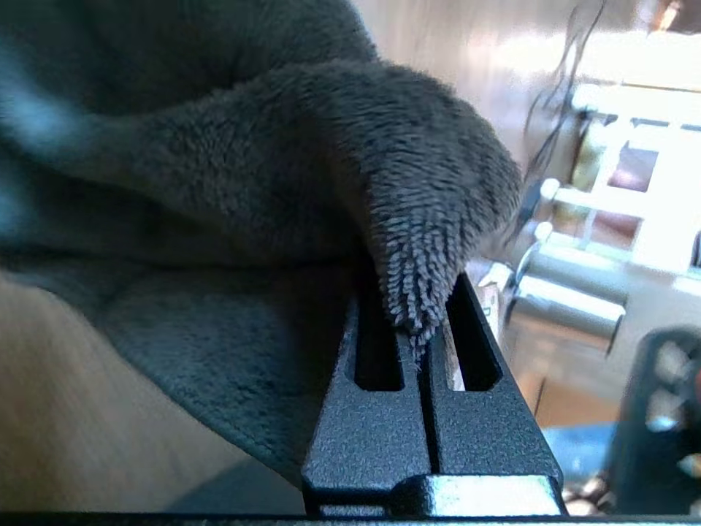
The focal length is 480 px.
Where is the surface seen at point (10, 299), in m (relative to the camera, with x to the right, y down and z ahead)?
(-0.206, 0.022, 0.290)

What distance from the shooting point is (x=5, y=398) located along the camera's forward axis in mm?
302

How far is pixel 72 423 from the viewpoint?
0.35 meters

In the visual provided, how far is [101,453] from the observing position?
14.67 inches

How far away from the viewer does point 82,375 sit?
345 mm

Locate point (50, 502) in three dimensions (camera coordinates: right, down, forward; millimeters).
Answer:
(-218, 174, 346)

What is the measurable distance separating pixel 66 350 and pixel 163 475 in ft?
0.55

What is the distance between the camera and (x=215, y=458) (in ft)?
1.56

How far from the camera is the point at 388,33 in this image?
521 mm

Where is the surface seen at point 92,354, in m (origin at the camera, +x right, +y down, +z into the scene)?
(-0.187, 0.067, 0.347)

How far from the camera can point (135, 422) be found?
0.39 meters

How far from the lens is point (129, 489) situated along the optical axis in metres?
0.40

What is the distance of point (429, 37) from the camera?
0.59 m
